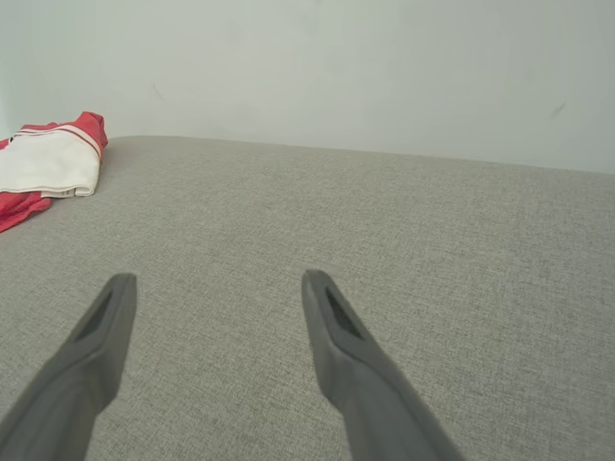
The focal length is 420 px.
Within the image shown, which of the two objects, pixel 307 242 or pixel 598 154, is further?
pixel 598 154

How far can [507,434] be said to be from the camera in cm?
16.6

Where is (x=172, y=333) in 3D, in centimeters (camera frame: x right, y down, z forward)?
(-7.6, 5.8, 22.2)

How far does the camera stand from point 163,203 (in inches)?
13.97

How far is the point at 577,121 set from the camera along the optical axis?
20.10 inches

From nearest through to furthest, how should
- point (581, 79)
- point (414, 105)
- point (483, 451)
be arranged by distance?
point (483, 451) < point (581, 79) < point (414, 105)

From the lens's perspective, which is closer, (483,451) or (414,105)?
(483,451)

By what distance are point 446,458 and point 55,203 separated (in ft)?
1.410

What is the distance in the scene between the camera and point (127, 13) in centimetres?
67.8

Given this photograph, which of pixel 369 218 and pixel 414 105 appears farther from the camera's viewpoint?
pixel 414 105

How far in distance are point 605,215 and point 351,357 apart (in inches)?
10.94

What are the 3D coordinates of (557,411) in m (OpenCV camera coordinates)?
(0.100, 0.073, 0.173)

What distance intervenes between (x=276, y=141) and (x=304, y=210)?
388mm

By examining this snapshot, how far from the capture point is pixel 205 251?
0.285 metres

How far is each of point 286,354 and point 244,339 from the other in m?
0.025

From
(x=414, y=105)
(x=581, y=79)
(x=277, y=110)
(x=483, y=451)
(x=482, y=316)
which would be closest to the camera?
(x=483, y=451)

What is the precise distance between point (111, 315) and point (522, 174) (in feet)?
1.149

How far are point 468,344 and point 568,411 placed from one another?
46 mm

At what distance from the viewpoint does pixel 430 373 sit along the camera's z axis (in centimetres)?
19.1

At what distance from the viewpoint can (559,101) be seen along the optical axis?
0.509 metres

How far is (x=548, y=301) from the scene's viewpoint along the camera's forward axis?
0.739 ft

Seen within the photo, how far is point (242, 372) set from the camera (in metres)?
0.198

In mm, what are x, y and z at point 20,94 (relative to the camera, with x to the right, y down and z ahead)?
(-672, -329, 900)
